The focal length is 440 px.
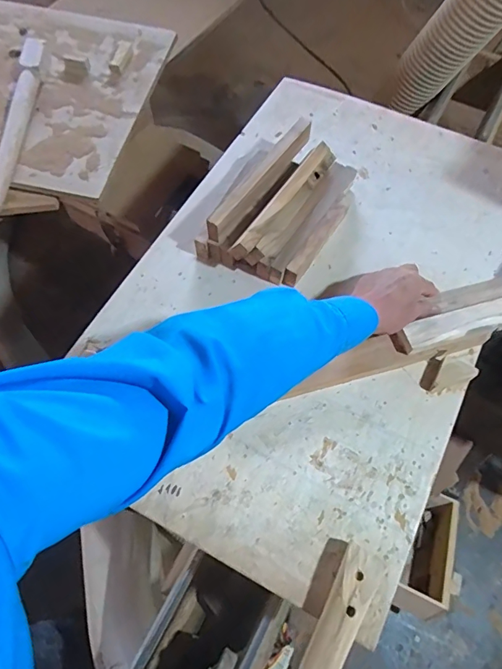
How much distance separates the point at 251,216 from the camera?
0.664 metres

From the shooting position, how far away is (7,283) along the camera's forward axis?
1.779 metres

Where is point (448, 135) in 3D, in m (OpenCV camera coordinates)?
(0.355, -0.357, 0.788)

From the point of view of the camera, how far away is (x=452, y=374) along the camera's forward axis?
58.7 cm

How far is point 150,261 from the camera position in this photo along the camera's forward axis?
0.677 m

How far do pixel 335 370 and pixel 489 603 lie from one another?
112.4cm

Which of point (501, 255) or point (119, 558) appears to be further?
point (119, 558)

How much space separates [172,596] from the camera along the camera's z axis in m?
0.621

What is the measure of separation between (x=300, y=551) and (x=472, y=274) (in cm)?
47.2

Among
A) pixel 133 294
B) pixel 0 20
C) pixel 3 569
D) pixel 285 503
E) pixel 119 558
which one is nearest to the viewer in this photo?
pixel 3 569

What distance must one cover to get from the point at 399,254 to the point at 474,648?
1.190m

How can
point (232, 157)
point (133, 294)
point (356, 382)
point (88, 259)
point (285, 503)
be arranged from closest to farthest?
point (285, 503), point (356, 382), point (133, 294), point (232, 157), point (88, 259)

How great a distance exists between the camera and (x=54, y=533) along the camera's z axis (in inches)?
9.34

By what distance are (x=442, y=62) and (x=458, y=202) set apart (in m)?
0.455

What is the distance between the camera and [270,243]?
62.1 cm

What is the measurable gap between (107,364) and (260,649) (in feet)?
1.747

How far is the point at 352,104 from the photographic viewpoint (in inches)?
32.25

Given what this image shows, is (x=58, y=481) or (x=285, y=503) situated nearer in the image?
(x=58, y=481)

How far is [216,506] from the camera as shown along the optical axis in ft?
1.750

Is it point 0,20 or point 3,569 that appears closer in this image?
point 3,569

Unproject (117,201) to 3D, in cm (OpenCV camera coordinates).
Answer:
(-34.5, -34.5, 113.5)

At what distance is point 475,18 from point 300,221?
2.108 ft

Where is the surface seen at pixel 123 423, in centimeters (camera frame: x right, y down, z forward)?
(-7.9, 5.5, 27.1)
